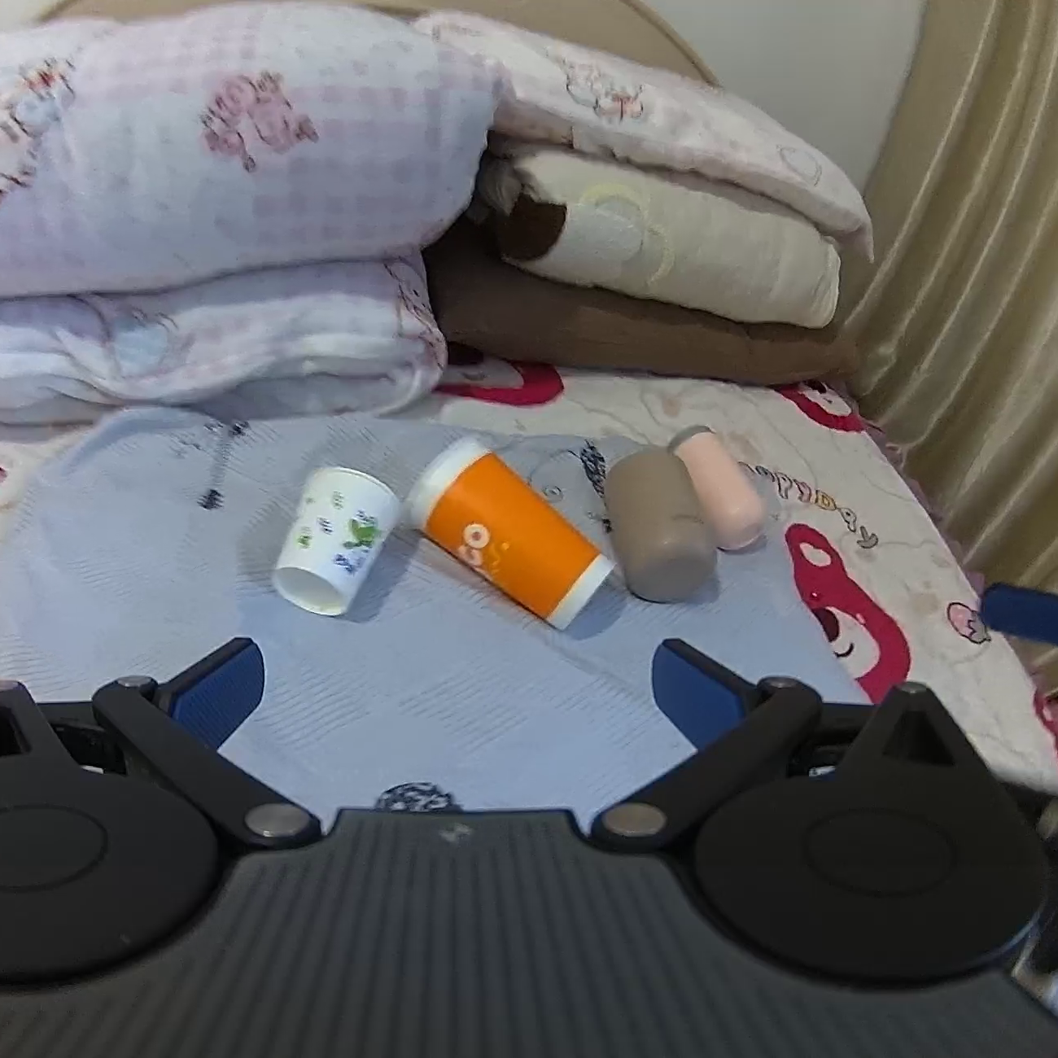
<question>Which side edge of the frame is the white leaf-print cup closest to: right or left?</question>
<answer>left</answer>
<question>Suppose the image is mirrored so that its top and bottom trade places. Is the white leaf-print cup then on the right or left side?</question>
<answer>left</answer>
